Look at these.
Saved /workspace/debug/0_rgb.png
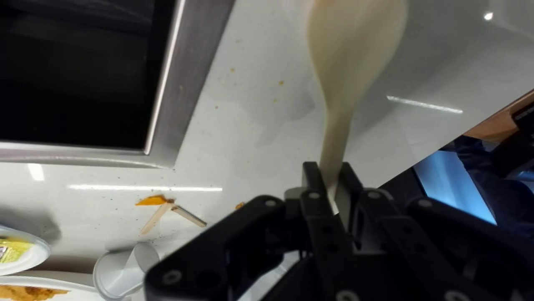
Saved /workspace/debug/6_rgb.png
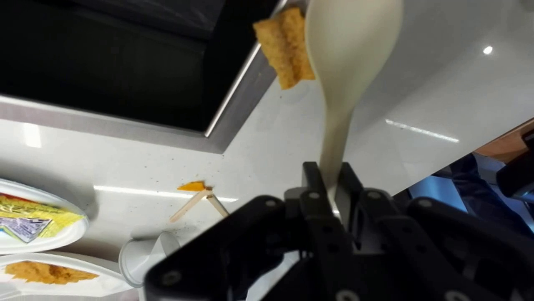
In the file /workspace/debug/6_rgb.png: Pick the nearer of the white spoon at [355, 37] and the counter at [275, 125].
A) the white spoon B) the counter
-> A)
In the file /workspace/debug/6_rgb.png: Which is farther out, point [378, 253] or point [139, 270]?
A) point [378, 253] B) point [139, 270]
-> B)
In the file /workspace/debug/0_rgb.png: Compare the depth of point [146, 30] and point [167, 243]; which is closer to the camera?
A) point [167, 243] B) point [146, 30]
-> B)
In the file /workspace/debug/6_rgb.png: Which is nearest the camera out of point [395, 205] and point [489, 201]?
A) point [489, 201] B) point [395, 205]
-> B)
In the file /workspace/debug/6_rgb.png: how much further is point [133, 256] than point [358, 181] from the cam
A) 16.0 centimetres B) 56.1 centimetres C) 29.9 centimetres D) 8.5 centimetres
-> A)
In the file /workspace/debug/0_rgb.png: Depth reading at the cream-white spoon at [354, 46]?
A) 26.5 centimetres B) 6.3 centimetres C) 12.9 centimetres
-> C)
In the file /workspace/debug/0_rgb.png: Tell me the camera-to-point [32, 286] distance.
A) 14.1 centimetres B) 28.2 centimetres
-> B)
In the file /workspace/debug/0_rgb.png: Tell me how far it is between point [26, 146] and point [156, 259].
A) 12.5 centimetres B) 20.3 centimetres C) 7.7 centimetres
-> B)
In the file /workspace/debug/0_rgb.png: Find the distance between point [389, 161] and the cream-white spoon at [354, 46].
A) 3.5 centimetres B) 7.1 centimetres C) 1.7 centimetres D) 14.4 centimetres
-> D)
